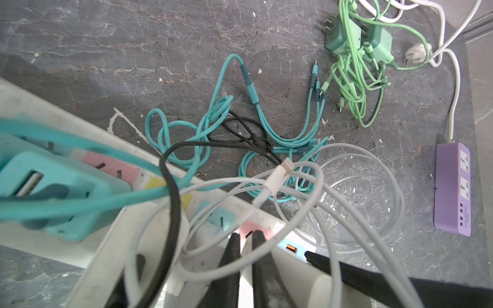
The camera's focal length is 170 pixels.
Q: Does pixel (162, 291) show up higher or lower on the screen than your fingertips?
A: Pixel (162, 291) is lower in the camera image.
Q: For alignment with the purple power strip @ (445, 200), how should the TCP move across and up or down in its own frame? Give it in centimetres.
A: It's 37.5 cm to the right and 14.2 cm down in the gripper's frame.
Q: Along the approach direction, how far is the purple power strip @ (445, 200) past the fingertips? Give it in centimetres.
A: About 17.8 cm along the axis.
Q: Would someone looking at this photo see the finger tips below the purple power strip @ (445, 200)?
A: Yes.
